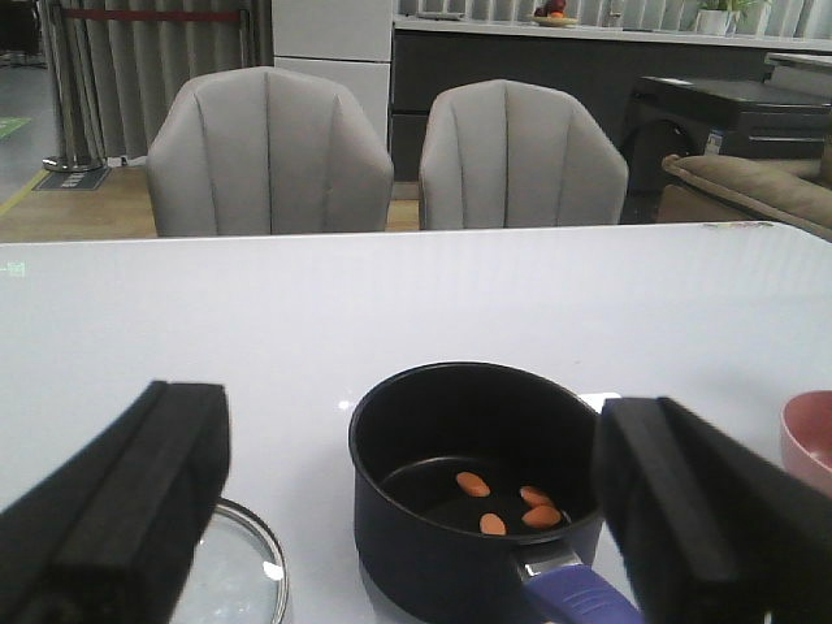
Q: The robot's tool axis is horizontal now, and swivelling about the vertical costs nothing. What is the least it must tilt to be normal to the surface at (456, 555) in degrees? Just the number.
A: 3
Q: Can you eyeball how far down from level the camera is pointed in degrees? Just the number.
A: 28
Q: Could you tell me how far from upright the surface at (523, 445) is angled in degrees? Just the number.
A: 3
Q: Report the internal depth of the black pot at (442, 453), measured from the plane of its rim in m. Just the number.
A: 0.082
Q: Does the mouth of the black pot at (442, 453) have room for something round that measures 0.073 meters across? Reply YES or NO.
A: YES.
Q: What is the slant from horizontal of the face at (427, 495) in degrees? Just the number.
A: 4
